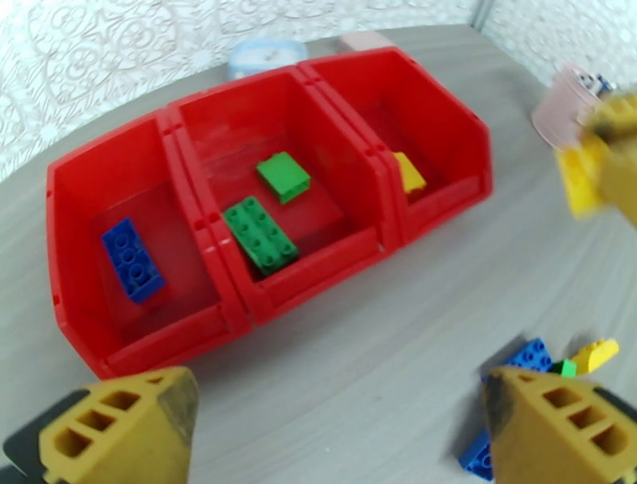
<question>Based on the image, should the gripper go left or right to retreat from the green lego located at (282,172)?</question>
<answer>right</answer>
<question>to bring the small blue clock to the blue brick located at (140,278), closer to camera or farther from camera?</question>
<answer>closer</answer>
<question>Tell me: which way should the gripper move sideways to line up with the blue brick located at (140,278), left or right?</question>
<answer>left</answer>
<question>which way does the small blue clock need to move to get to the blue brick located at (140,278)? left or right?</question>
<answer>left</answer>
